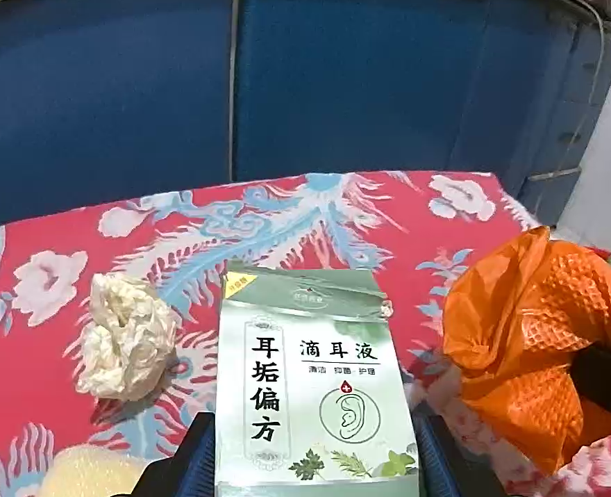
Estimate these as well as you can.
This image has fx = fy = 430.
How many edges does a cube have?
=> Twelve edges
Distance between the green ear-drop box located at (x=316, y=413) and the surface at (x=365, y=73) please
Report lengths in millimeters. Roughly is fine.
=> 595
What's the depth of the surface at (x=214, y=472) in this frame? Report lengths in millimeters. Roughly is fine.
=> 97
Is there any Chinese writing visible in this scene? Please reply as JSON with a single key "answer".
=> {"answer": "yes"}
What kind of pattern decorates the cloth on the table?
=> The cloth has pale flowers and feathery light blue and white designs on a pinkish-red background.
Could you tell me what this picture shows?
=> A gripper is at a box with Chinese writing on a patterned red cloth, with a crumpled off-white wad, a pale yellow object and a crinkled orange item around it.
